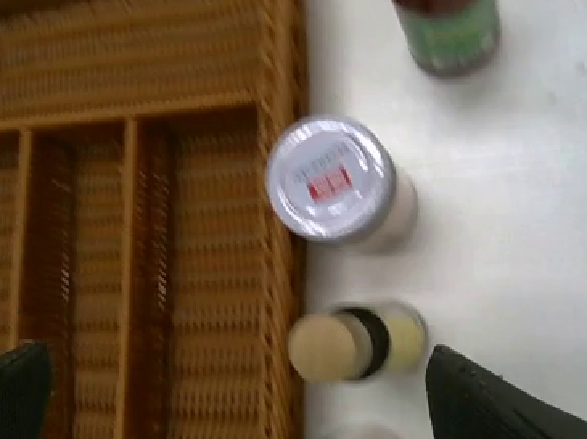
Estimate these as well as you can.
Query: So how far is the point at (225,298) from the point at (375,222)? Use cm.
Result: 14.5 cm
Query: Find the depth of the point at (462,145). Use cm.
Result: 38.6 cm
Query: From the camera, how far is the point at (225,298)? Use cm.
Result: 41.5 cm
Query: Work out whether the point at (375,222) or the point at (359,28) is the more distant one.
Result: the point at (359,28)
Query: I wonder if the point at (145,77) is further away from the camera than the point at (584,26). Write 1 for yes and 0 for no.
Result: 1
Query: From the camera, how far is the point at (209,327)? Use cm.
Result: 41.6 cm
